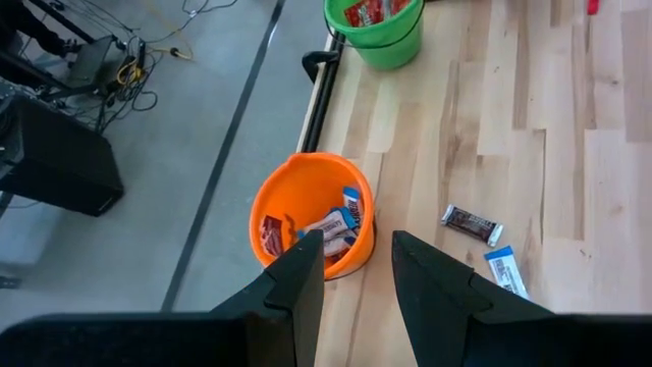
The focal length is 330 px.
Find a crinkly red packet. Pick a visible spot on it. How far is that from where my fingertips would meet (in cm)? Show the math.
Where the fingertips would meet: at (359, 244), depth ~ 11.0 cm
Crinkly red packet: at (270, 225), depth ~ 46.7 cm
Forward = object depth - fingertip depth = 46.7 - 11.0 = 35.7 cm
Right of the fingertips ~ -9.2 cm
Down from the fingertips ~ 3.6 cm
Straight-line distance = sqrt(forward**2 + right**2 + down**2) = sqrt(35.7**2 + (-9.2)**2 + 3.6**2) = 37.0 cm
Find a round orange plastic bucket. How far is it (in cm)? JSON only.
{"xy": [300, 193], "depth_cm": 49.6}
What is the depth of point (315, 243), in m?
0.093
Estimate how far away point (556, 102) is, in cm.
47.7
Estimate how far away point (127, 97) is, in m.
2.573
